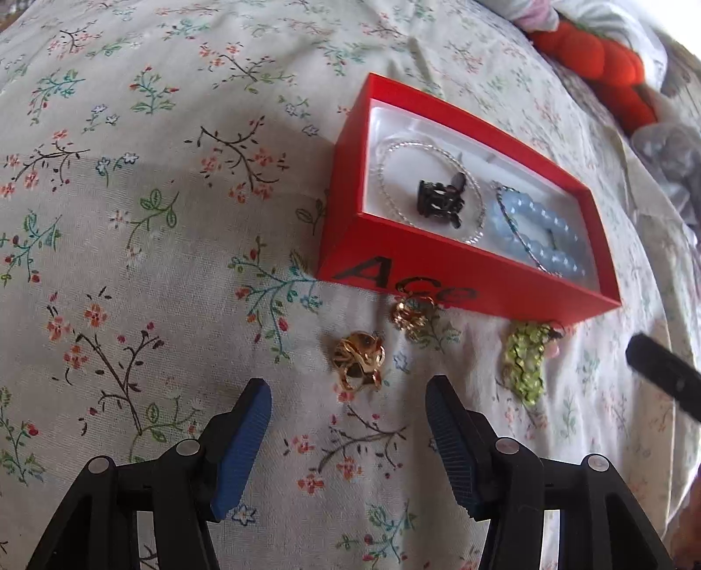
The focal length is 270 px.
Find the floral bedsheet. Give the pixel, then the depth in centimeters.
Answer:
[145,272], 11.9 centimeters

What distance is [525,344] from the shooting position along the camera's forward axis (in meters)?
0.177

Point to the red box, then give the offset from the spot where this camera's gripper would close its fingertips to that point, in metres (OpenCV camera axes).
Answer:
(438, 263), offset (0.035, -0.048, -0.004)

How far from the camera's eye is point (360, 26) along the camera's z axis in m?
0.265

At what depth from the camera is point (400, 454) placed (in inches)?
5.43

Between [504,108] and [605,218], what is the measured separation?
0.604 feet

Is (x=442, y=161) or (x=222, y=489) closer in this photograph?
(x=222, y=489)

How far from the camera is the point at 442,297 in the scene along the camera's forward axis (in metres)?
0.160

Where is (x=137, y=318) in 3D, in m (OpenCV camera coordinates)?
(-0.089, 0.010, 0.113)

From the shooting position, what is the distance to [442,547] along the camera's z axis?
11.9 cm

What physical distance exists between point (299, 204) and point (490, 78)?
0.358 metres

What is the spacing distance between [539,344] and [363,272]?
0.128m

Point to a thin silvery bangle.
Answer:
(483, 207)

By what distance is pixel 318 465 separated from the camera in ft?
0.398

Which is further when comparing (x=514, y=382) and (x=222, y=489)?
(x=514, y=382)

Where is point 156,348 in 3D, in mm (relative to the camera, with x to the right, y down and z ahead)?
(-80, 22, 113)

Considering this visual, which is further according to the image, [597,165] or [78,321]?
[597,165]

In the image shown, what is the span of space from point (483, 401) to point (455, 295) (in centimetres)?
5.9

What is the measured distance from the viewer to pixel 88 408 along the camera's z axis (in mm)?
90

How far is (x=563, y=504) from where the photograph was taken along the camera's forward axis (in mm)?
51
